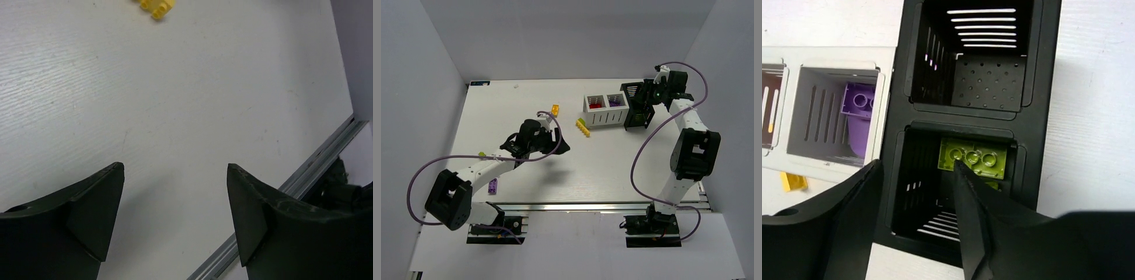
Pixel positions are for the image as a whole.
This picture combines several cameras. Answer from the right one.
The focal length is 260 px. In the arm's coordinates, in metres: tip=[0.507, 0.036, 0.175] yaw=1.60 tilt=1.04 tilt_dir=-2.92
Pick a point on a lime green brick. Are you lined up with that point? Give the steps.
Lime green brick: pixel (975, 158)
Spot straight below the gripper: (966, 168)
Offset right in the image ≈ 0.017 m
Offset up in the image ≈ 0.009 m
Image right, in the arm's axes = (cos(yaw), sin(yaw)) = (cos(1.60), sin(1.60)) = (-0.029, 1.000)
Image up, in the arm's axes = (-sin(yaw), cos(yaw)) = (-1.000, -0.029)
Move = offset right × image right + offset up × image up = 0.017 × (-0.029, 1.000) + 0.009 × (-1.000, -0.029) = (-0.009, 0.017) m
Target = tip + move = (0.507, 0.036) + (-0.009, 0.017) = (0.498, 0.053) m
Distance to move = √((-0.009)² + 0.017²) = 0.019 m
Lined up (within 0.02 m)? 0.019 < 0.02, so yes
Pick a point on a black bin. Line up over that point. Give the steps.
Black bin: pixel (1045, 107)
Spot straight below the gripper: (966, 168)
Offset right in the image ≈ 0.072 m
Offset up in the image ≈ 0.036 m
Image right, in the arm's axes = (cos(yaw), sin(yaw)) = (cos(1.60), sin(1.60)) = (-0.029, 1.000)
Image up, in the arm's axes = (-sin(yaw), cos(yaw)) = (-1.000, -0.029)
Move = offset right × image right + offset up × image up = 0.072 × (-0.029, 1.000) + 0.036 × (-1.000, -0.029) = (-0.038, 0.071) m
Target = tip + move = (0.507, 0.036) + (-0.038, 0.071) = (0.469, 0.107) m
Distance to move = √((-0.038)² + 0.071²) = 0.081 m
Lined up before moving (within 0.02 m)? 0.081 ≥ 0.02, so no
